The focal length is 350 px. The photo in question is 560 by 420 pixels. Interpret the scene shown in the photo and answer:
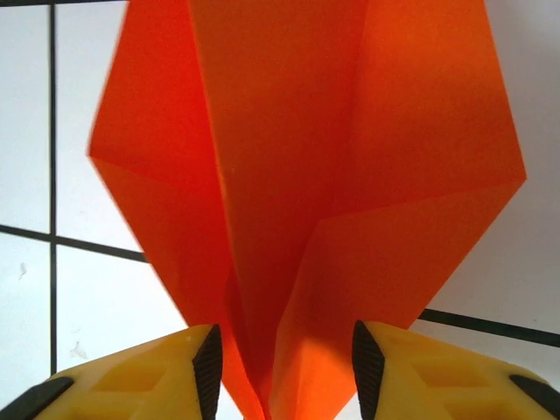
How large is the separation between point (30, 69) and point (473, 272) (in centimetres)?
18.8

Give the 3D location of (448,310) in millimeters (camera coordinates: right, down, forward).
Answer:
(52, 30, 107)

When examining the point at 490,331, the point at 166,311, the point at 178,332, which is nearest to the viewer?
the point at 178,332

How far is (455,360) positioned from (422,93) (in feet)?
0.221

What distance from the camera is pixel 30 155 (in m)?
0.152

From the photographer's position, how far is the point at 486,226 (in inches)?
3.78

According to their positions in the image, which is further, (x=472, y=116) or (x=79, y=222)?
(x=79, y=222)

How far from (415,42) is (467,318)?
0.270 feet

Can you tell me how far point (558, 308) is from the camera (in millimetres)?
98

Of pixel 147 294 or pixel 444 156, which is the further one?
pixel 147 294

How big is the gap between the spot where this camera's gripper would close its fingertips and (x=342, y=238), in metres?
0.033

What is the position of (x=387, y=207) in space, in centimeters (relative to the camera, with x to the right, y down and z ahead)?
(3.1, -0.2, 10.0)

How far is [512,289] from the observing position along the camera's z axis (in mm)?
101

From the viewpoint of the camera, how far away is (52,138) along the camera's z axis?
0.482 feet

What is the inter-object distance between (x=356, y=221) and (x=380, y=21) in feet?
0.184

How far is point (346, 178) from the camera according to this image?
0.337 feet

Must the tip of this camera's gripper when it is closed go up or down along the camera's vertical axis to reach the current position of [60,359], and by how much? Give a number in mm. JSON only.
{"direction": "down", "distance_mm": 34}

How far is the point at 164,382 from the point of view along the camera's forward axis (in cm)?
6.3

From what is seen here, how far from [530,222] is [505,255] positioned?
0.037 ft

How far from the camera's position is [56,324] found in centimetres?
15.8

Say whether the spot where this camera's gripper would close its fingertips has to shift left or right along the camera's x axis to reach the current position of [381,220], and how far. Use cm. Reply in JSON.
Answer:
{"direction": "right", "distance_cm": 2.8}

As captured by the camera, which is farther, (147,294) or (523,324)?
(147,294)

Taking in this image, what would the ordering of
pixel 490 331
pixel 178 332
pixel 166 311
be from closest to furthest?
pixel 178 332 → pixel 490 331 → pixel 166 311

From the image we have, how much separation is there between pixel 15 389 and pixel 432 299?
201 millimetres

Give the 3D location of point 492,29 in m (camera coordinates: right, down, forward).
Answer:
(0.059, -0.051, 0.095)

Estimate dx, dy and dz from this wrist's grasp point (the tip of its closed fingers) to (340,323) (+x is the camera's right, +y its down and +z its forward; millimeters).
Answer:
(17, 0, 16)

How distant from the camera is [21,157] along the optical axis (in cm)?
15.4
